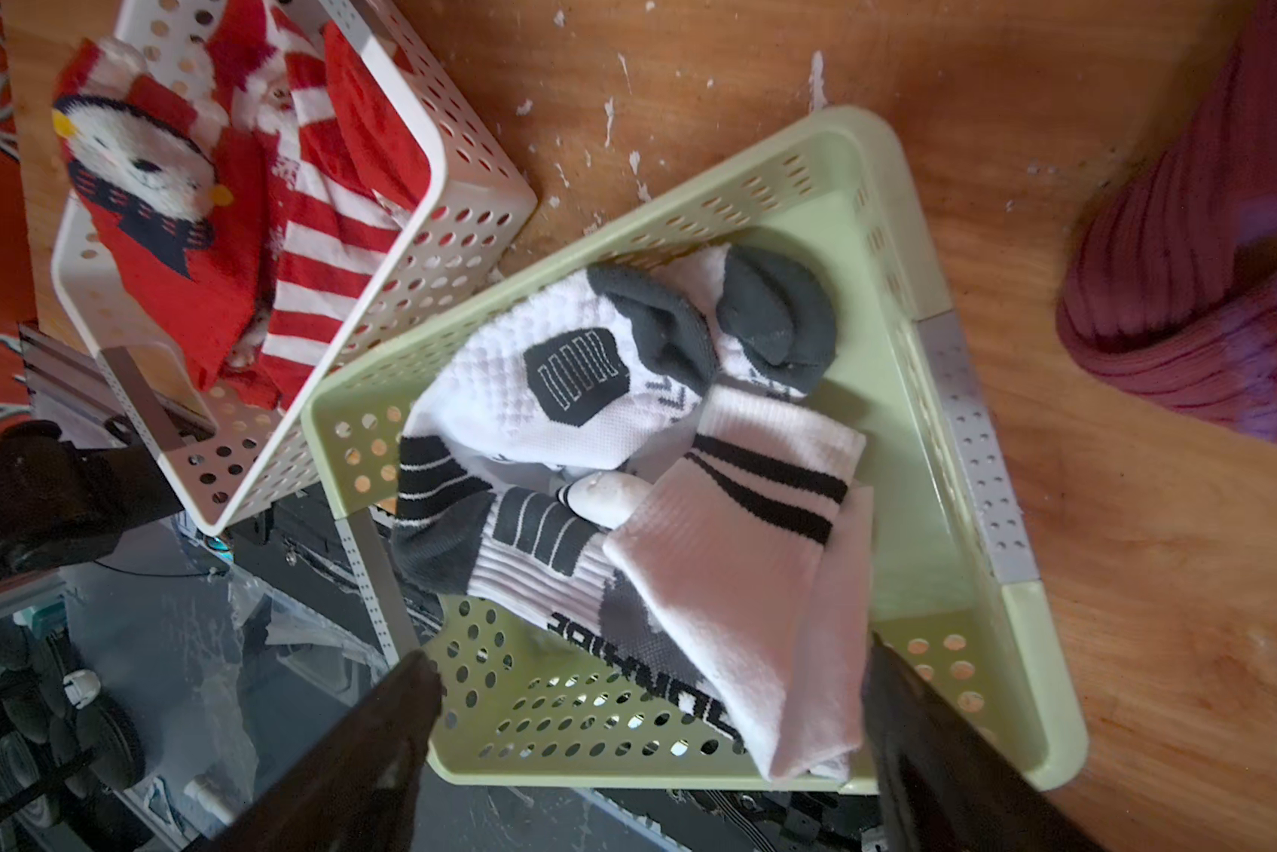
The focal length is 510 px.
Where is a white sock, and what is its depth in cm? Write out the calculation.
Pixel: (723, 539)
Edges: (605, 541), (811, 598)
Span in the image = √((811 − 605)² + (598 − 541)²) = 214 px
Physical span ≈ 7.9 cm
Distance from the camera = focal length × physical span ÷ span in the image = 510 × 7.9 ÷ 214 = 18.8 cm
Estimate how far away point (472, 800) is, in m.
0.401
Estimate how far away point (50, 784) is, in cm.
60.2
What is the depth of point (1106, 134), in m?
0.192
